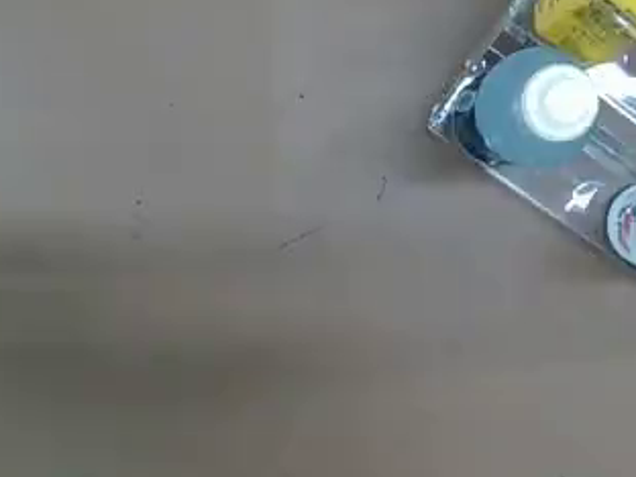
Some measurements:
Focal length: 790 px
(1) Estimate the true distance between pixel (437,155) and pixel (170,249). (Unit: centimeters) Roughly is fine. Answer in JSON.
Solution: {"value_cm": 23}
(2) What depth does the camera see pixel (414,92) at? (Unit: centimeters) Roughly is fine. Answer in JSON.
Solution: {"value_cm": 62}
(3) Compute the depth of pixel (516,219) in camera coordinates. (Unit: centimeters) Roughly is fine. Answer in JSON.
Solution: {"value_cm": 62}
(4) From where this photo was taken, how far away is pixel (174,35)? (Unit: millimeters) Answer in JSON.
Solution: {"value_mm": 624}
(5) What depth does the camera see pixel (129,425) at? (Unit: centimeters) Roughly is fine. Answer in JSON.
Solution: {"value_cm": 66}
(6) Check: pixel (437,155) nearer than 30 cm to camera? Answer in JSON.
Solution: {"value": false}
